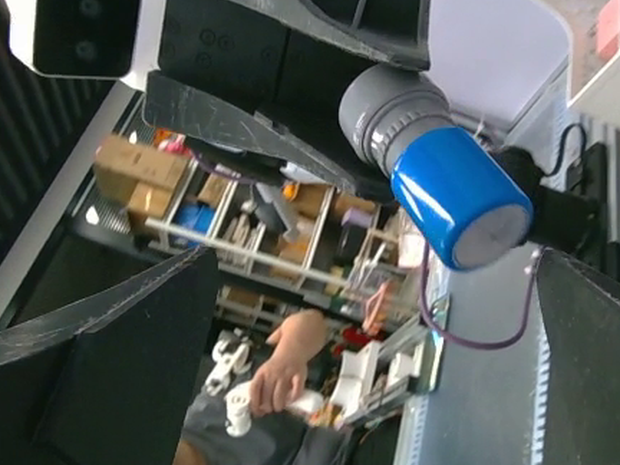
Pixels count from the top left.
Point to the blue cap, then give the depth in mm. 438,174, 140 millimeters
